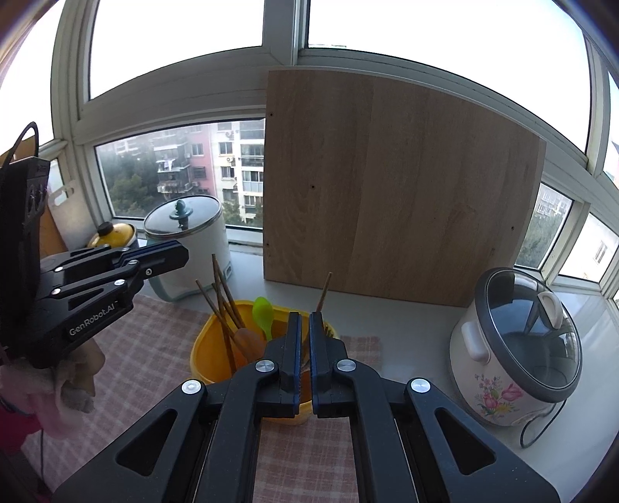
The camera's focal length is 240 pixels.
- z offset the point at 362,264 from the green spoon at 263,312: 0.181 m
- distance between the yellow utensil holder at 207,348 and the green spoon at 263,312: 0.078 m
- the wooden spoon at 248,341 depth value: 0.246 m
